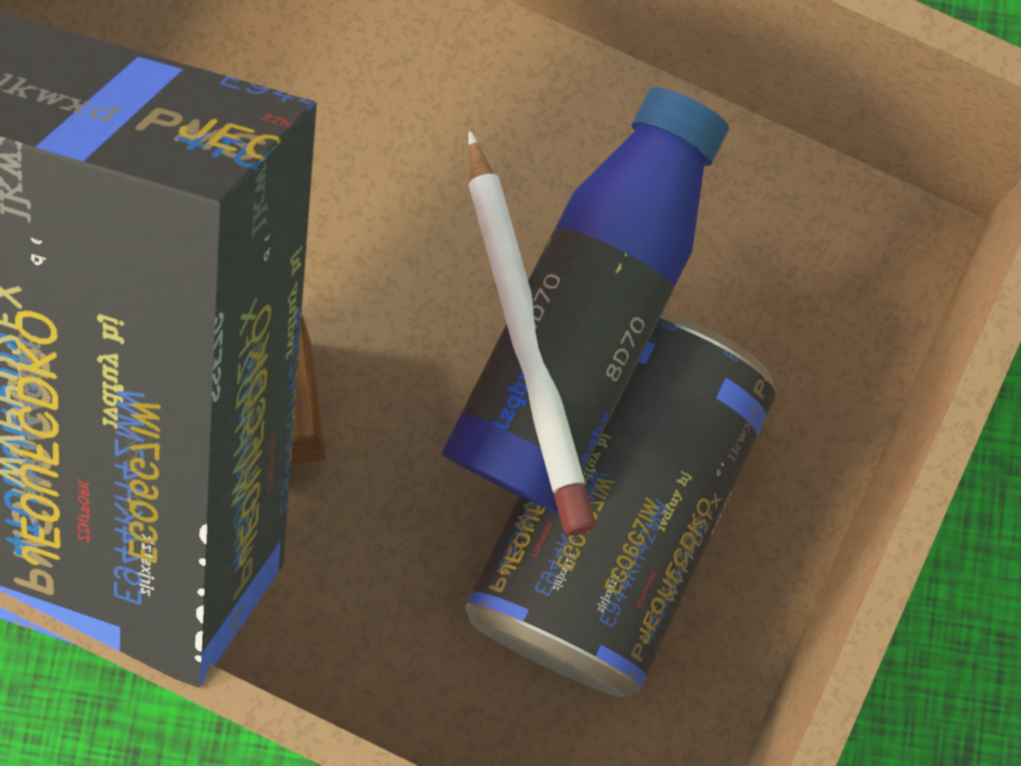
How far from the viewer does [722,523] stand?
741mm

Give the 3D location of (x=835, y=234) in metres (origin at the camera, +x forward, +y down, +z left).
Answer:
(0.765, -0.056, -0.122)

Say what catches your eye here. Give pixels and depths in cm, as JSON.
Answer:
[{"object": "bottle", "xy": [596, 294], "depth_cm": 65.2}, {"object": "pen", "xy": [527, 346], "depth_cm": 65.2}]

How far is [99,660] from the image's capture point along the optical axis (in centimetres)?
72.8

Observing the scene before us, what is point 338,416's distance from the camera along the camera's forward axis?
746 millimetres

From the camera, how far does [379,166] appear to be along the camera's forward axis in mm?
766

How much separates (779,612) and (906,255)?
143 mm

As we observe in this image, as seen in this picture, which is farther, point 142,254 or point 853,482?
point 853,482

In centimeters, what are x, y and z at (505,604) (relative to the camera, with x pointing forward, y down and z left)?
(67.3, 7.3, 0.2)

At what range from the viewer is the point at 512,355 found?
0.656 m

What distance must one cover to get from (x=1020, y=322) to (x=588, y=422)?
13.9 centimetres

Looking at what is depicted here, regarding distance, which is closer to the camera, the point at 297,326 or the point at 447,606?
the point at 297,326

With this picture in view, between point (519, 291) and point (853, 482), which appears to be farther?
point (853, 482)

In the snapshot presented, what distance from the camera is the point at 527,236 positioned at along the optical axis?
30.00 inches

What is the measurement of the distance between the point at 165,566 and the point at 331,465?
0.164m

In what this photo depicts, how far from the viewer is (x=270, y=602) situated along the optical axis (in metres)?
0.731

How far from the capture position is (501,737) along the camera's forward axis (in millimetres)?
723

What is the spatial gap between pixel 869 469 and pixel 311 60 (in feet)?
0.850
